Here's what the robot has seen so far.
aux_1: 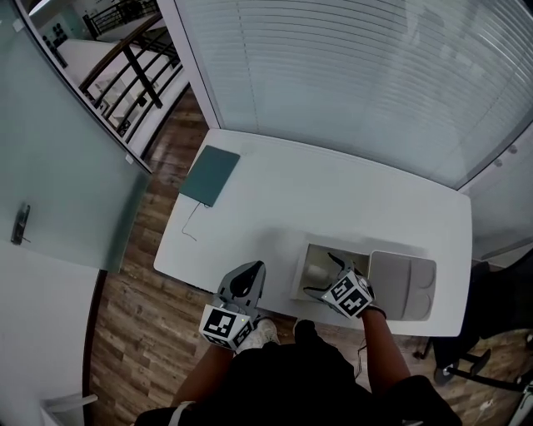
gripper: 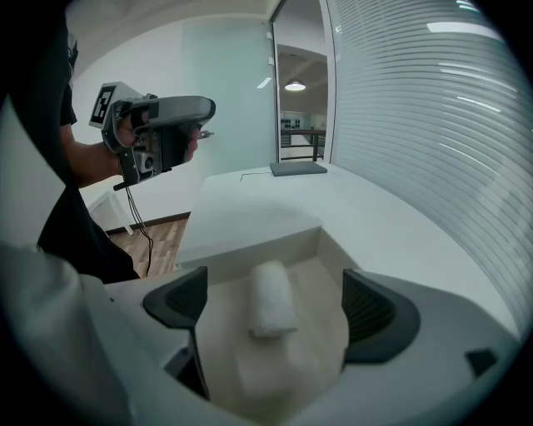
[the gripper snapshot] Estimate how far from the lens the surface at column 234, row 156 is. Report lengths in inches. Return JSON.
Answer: {"result_in": 48.8}
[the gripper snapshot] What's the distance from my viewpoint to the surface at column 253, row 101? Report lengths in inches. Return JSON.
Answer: {"result_in": 39.4}
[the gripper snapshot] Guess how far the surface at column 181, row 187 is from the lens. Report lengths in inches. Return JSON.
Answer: {"result_in": 50.8}
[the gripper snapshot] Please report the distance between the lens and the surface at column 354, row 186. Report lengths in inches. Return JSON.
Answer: {"result_in": 13.2}
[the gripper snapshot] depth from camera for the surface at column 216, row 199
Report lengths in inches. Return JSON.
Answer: {"result_in": 12.6}
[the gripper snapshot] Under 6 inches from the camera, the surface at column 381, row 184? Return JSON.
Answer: {"result": false}
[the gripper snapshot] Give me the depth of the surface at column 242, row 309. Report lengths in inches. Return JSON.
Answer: {"result_in": 5.1}
